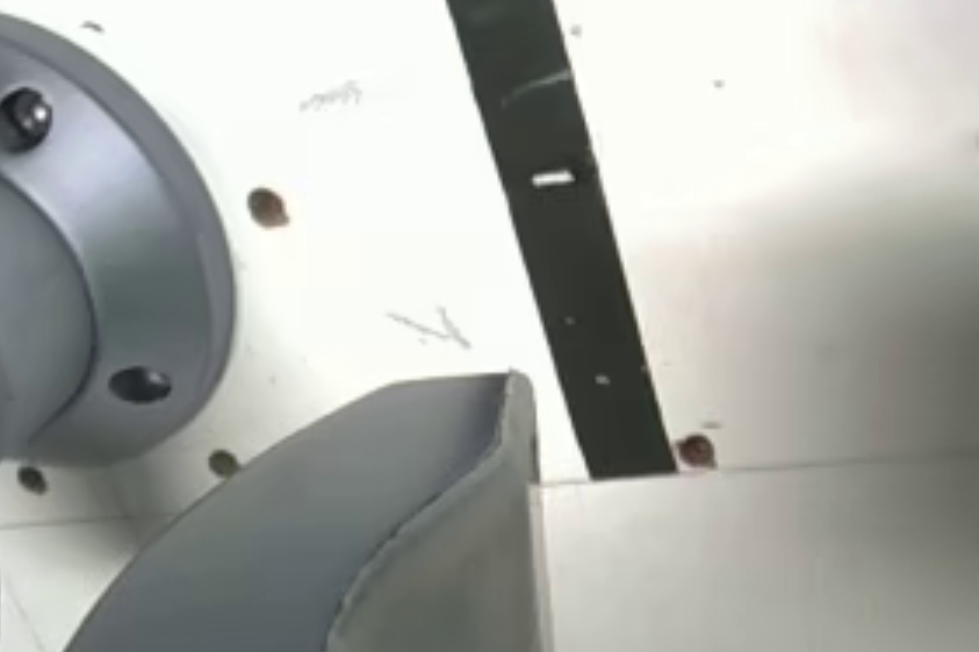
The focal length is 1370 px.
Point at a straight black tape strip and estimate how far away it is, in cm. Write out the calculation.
Pixel: (531, 95)
Edges: (484, 111), (577, 85)
Size in pixels = √((577 − 484)² + (111 − 85)²) = 97 px
Actual size ≈ 1.9 cm
Depth = focal length × actual size / size in pixels = 1370 × 1.9 / 97 = 26.8 cm
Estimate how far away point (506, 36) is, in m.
0.250
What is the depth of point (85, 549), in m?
0.357
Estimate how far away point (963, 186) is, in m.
0.242
